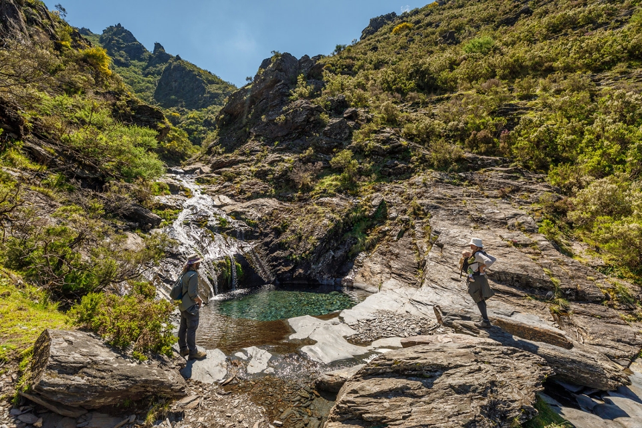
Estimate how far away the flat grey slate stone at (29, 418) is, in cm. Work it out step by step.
Edges: (18, 415), (37, 421)
Actual size: about 24.3 cm
Apparent size = sqrt((37 - 18)^2 + (421 - 415)^2) = 20 px
Focal length: about 230 px
Depth = focal length * actual size / apparent size = 230 * 24.3 / 20 = 279.4 cm
